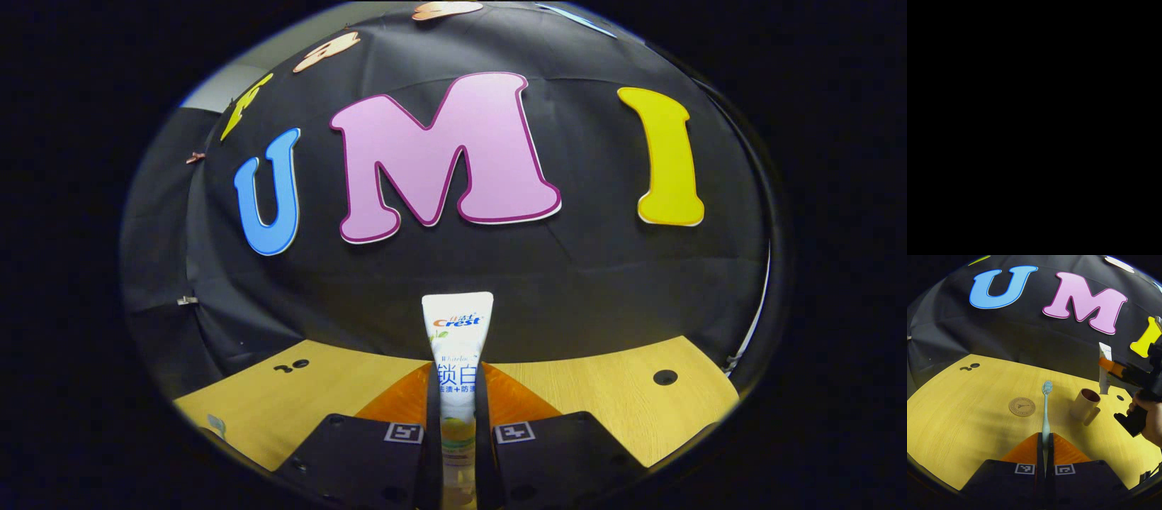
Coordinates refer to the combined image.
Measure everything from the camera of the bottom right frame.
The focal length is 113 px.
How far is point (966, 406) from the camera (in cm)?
29.1
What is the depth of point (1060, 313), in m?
0.40
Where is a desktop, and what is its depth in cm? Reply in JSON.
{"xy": [962, 410], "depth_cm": 27.2}
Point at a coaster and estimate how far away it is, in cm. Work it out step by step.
Pixel: (1022, 406)
Endpoints: (1008, 405), (1035, 407)
Span in pixels = sqrt((1035 - 1008)**2 + (407 - 405)**2) = 27 px
True span ~ 9.1 cm
Depth = focal length * true span / span in pixels = 113 * 9.1 / 27 = 38.1 cm
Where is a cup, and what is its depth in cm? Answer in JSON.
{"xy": [1084, 405], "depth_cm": 33.5}
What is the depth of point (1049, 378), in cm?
56.5
